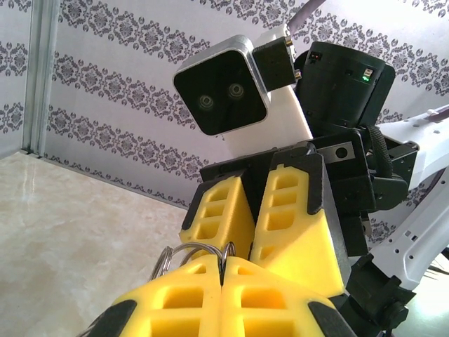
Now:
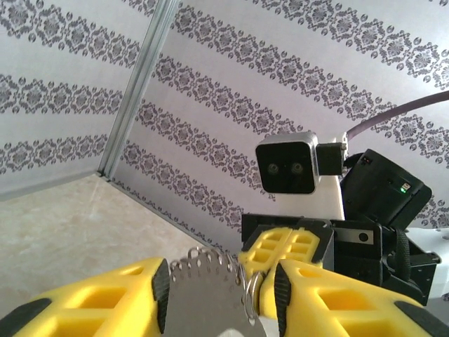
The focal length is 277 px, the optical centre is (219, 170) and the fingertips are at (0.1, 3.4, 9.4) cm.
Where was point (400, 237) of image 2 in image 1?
[374, 133]
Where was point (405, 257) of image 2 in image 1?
[383, 153]
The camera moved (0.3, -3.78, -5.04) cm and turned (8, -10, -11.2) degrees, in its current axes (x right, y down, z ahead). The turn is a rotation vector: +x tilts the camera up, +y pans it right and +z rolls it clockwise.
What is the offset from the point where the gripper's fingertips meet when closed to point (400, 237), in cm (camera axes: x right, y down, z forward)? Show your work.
Match in image 1: (374, 133)
Lens distortion: small
With the camera's turn undone = (374, 133) rotated by (-8, 10, 11.2) degrees = (446, 209)
Parallax in x = 446 - 400 = 46 px
Pixels from centre = 446 - 219 = 227 px
Depth = (focal length · move right - pixels from centre · move ahead) / parallax = (277 · 0.3 - 227 · (-5.04)) / 46 = (83.1 - (-1144.08)) / 46 = 1227.18 / 46 = 26.7 cm
Right of the camera ≈ 17.7 cm
Down from the camera ≈ 6.5 cm
Offset = (right, down, depth) - fingertips = (17.7, 6.5, 26.7) - (0.1, 3.4, 9.4) = (17.6, 3.1, 17.3) cm
Between the fingers? no
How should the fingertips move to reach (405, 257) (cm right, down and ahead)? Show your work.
Match in image 1: (383, 153)
Lens distortion: small
With the camera's turn undone = (383, 153) rotated by (-8, 10, 11.2) degrees = (455, 234)
Parallax in x = 455 - 405 = 50 px
Pixels from centre = 455 - 219 = 236 px
Depth = (focal length · move right - pixels from centre · move ahead) / parallax = (277 · 0.3 - 236 · (-5.04)) / 50 = (83.1 - (-1189.44)) / 50 = 1272.54 / 50 = 25.5 cm
Right of the camera ≈ 17.4 cm
Down from the camera ≈ 8.0 cm
Offset = (right, down, depth) - fingertips = (17.4, 8.0, 25.5) - (0.1, 3.4, 9.4) = (17.3, 4.6, 16.1) cm
Between the fingers? no
